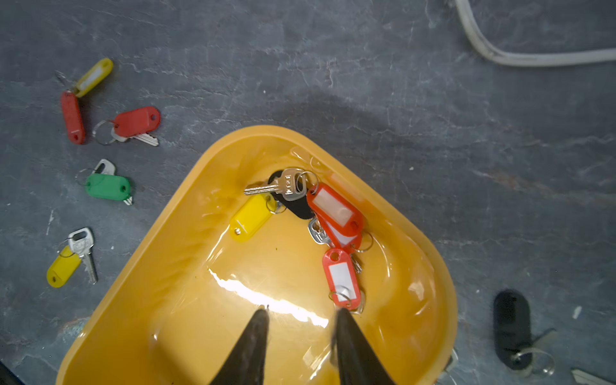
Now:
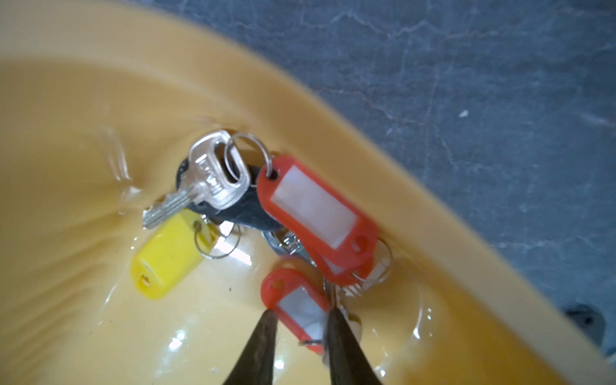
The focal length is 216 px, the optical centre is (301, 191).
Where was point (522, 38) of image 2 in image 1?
[434, 136]
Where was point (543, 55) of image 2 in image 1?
[446, 143]
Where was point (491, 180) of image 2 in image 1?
[432, 203]
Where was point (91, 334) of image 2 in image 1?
[209, 277]
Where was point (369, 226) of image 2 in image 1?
[359, 217]
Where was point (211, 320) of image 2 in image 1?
[274, 276]
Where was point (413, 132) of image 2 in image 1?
[386, 176]
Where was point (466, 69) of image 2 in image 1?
[409, 148]
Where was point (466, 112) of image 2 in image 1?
[412, 167]
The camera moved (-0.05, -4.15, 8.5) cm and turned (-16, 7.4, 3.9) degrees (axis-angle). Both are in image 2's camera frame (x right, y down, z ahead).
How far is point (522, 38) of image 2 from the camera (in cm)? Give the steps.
Same point in image 1: (434, 136)
Lens distortion: small, but non-square pixels can throw off triangulation
Estimated depth ≈ 7.6 cm
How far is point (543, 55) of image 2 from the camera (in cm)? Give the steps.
Same point in image 1: (446, 143)
Lens distortion: small, but non-square pixels can throw off triangulation
Estimated depth ≈ 7.7 cm
